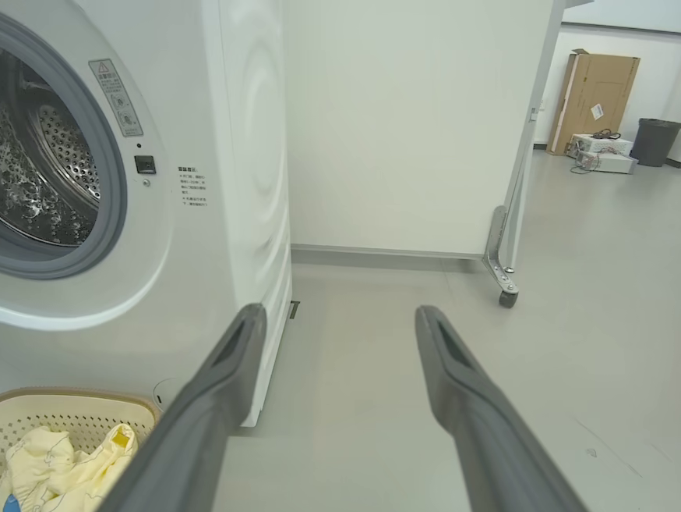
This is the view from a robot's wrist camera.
**Question:** Grasp planning: width of the dark bin? A rough figure will do.
**Answer:** 23 cm

**Question:** distance from camera to the cardboard box? A rough figure will do.
**Answer:** 254 cm

**Question:** Where along the depth axis is the dark bin, counting from the camera? A rough figure will do.
**Answer:** 242 cm

